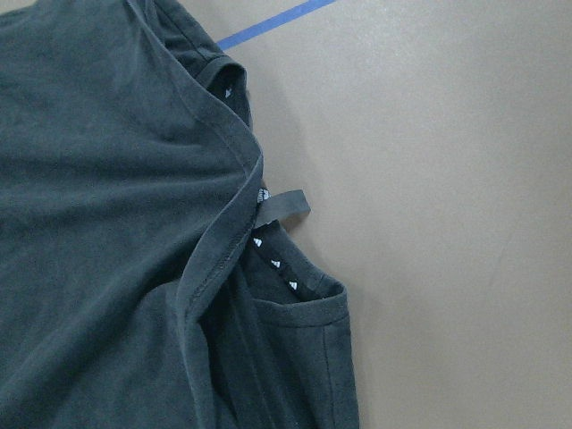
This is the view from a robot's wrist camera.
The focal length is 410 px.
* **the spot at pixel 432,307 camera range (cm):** 25.7
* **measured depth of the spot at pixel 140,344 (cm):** 27.7
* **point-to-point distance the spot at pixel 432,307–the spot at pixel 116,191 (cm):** 23.2
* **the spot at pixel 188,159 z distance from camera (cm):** 29.7
